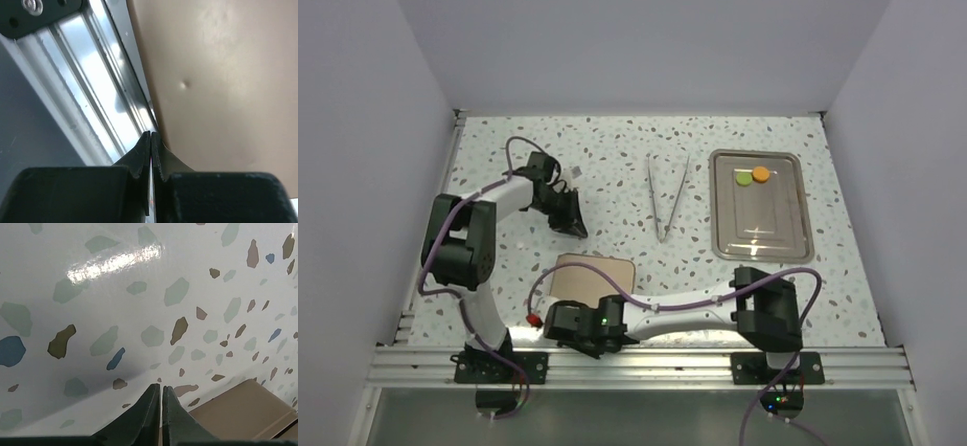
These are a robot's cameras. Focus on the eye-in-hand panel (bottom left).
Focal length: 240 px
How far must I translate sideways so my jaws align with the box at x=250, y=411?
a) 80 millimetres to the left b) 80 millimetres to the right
b
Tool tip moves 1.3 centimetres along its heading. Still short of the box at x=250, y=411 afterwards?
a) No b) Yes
b
